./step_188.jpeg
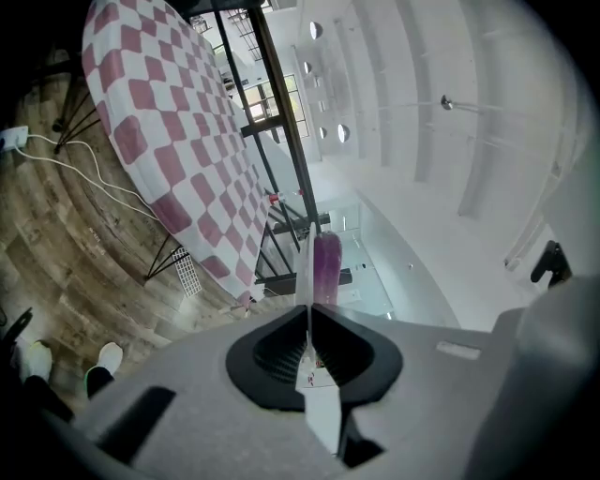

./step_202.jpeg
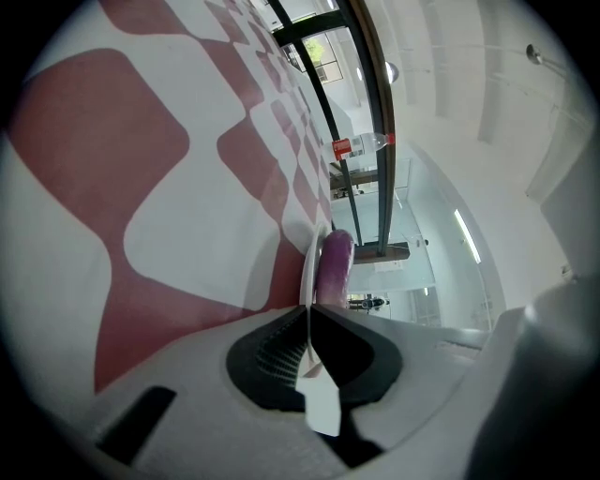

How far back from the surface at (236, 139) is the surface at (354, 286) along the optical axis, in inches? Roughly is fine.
about 132 in
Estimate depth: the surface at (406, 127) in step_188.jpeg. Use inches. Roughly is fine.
about 96 in
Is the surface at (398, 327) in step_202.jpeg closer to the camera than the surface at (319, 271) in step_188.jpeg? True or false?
true
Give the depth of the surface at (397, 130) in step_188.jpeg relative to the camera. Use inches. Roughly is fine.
about 107 in
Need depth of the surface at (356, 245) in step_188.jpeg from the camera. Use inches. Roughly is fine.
about 180 in
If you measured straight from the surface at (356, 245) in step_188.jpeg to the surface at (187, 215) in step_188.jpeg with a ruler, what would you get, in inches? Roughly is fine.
about 188 in
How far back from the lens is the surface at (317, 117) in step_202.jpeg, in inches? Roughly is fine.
about 17 in
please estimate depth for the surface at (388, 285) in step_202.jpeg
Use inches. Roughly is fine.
about 123 in
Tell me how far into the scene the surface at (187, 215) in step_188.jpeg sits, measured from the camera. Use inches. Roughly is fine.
about 11 in
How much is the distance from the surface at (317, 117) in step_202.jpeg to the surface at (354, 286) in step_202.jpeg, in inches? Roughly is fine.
about 145 in
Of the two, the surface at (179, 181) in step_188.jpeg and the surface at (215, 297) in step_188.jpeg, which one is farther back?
the surface at (215, 297) in step_188.jpeg
